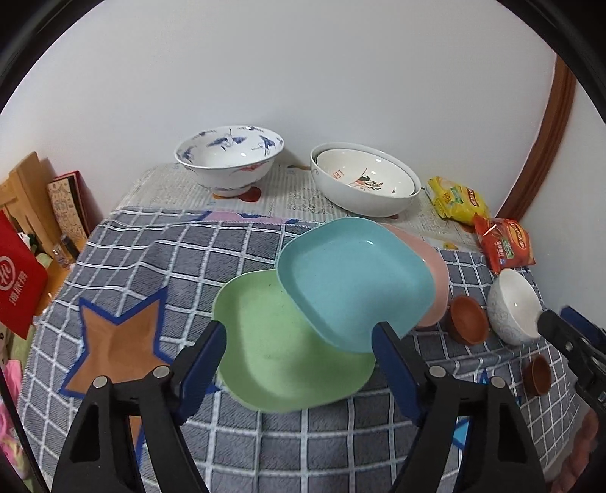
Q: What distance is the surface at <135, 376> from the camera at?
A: 16.8 cm
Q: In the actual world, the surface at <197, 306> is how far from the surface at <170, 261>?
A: 6.8 cm
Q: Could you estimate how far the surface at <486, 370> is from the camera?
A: 20.6 cm
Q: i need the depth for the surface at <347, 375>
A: 18.9 cm
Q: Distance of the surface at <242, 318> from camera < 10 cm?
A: no
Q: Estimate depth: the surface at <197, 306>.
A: 23.6 cm
